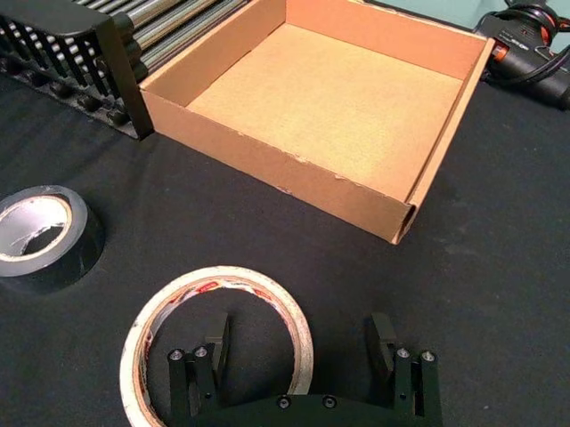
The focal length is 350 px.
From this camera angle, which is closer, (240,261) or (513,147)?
(240,261)

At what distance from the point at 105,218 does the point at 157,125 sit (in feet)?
0.266

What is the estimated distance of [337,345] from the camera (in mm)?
181

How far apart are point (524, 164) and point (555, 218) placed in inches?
1.90

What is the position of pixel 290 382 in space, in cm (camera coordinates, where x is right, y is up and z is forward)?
(0.2, -8.0, 17.1)

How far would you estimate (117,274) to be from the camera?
20.1cm

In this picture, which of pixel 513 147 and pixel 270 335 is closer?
pixel 270 335

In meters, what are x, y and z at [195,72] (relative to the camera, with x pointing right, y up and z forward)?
(-0.073, 0.117, 0.277)

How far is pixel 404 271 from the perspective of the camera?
205mm

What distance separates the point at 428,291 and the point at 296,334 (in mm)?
80

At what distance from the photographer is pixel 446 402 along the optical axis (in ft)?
0.545

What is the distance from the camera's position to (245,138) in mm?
215

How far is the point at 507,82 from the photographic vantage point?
0.294 metres

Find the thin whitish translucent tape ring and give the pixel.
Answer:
[226, 277]

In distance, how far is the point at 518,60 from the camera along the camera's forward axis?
0.928 ft

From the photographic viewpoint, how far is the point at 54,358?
17.5cm

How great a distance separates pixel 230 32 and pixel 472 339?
287 millimetres

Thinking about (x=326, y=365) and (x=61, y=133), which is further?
(x=61, y=133)
